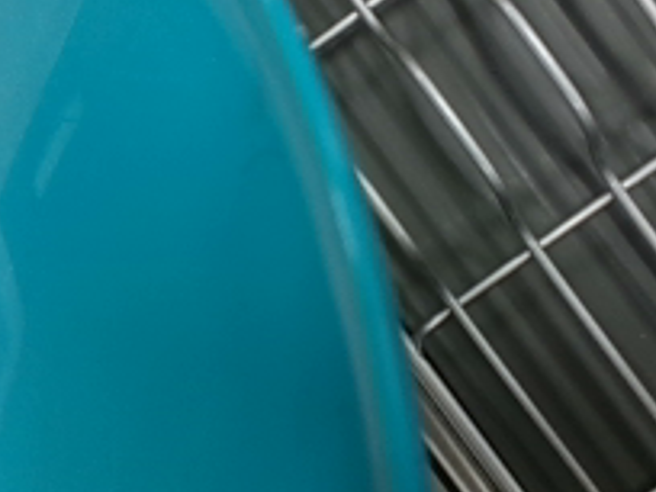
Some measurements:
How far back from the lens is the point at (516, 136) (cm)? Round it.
32 cm

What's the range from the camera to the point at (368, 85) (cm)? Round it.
32 cm

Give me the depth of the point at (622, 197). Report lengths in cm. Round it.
31 cm

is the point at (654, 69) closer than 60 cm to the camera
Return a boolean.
true

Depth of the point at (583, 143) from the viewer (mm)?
318 mm

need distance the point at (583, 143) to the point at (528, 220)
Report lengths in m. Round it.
0.03 m

